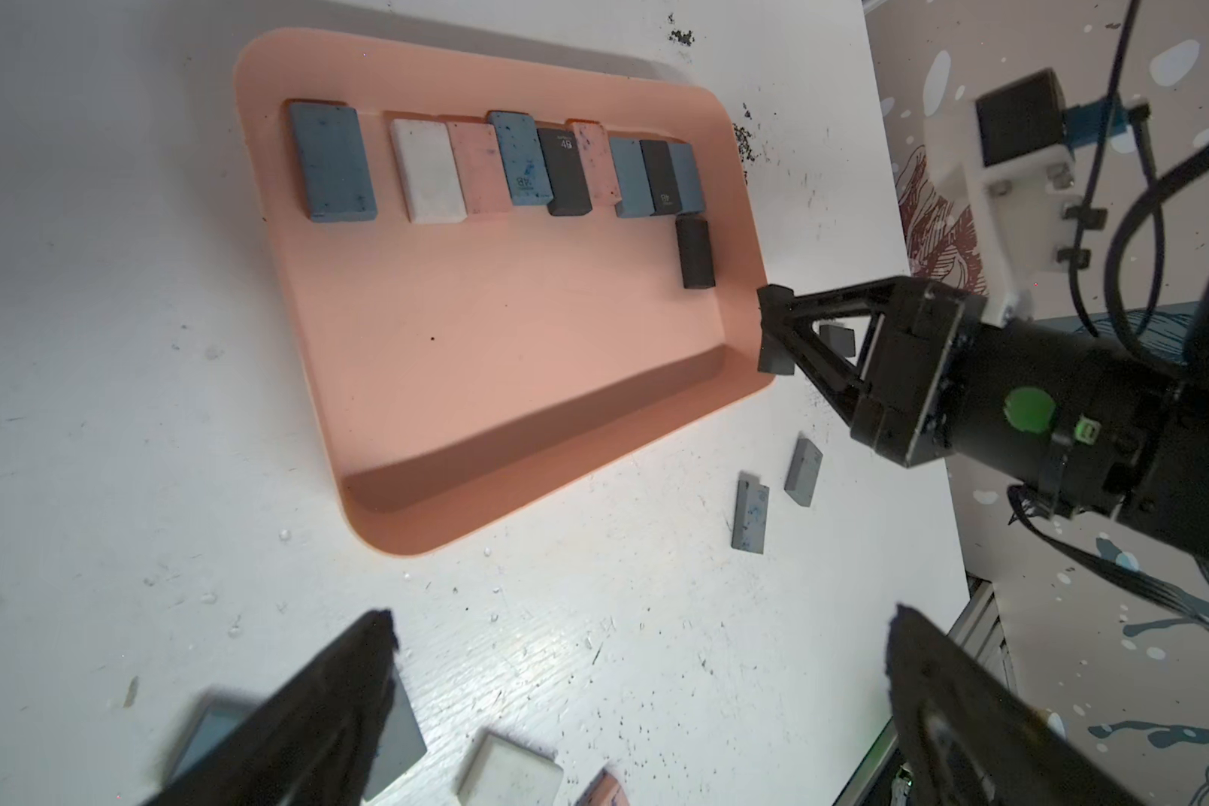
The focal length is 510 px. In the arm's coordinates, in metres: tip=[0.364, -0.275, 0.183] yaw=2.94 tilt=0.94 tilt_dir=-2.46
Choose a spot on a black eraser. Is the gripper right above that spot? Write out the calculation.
Black eraser: pixel (693, 234)
Going straight down, the gripper lands at: (416, 546)
Error right in the image ~ 0.173 m
Error up in the image ~ 0.170 m
Image right, in the arm's axes = (cos(yaw), sin(yaw)) = (cos(2.94), sin(2.94)) = (-0.980, 0.200)
Image up, in the arm's axes = (-sin(yaw), cos(yaw)) = (-0.200, -0.980)
Move = error right * image right + error up * image up = 0.173 * (-0.980, 0.200) + 0.170 * (-0.200, -0.980) = (-0.204, -0.132) m
Target = tip + move = (0.364, -0.275) + (-0.204, -0.132) = (0.160, -0.407) m
Distance to move = sqrt((-0.204)**2 + (-0.132)**2) = 0.243 m
Lined up (within 0.02 m)? 0.243 >= 0.02, so no
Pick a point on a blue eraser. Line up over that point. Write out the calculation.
Blue eraser: pixel (517, 137)
Going straight down, the gripper lands at: (416, 546)
Error right in the image ~ 0.042 m
Error up in the image ~ 0.185 m
Image right, in the arm's axes = (cos(yaw), sin(yaw)) = (cos(2.94), sin(2.94)) = (-0.980, 0.200)
Image up, in the arm's axes = (-sin(yaw), cos(yaw)) = (-0.200, -0.980)
Move = error right * image right + error up * image up = 0.042 * (-0.980, 0.200) + 0.185 * (-0.200, -0.980) = (-0.078, -0.173) m
Target = tip + move = (0.364, -0.275) + (-0.078, -0.173) = (0.286, -0.448) m
Distance to move = sqrt((-0.078)**2 + (-0.173)**2) = 0.190 m
Lined up before the move (within 0.02 m)? 0.190 >= 0.02, so no
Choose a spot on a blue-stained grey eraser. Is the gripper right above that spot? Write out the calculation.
Blue-stained grey eraser: pixel (327, 124)
Going straight down, the gripper lands at: (416, 546)
Error right in the image ~ -0.042 m
Error up in the image ~ 0.158 m
Image right, in the arm's axes = (cos(yaw), sin(yaw)) = (cos(2.94), sin(2.94)) = (-0.980, 0.200)
Image up, in the arm's axes = (-sin(yaw), cos(yaw)) = (-0.200, -0.980)
Move = error right * image right + error up * image up = -0.042 * (-0.980, 0.200) + 0.158 * (-0.200, -0.980) = (0.010, -0.163) m
Target = tip + move = (0.364, -0.275) + (0.010, -0.163) = (0.374, -0.438) m
Distance to move = sqrt(0.010**2 + (-0.163)**2) = 0.163 m
Lined up (within 0.02 m)? 0.163 >= 0.02, so no
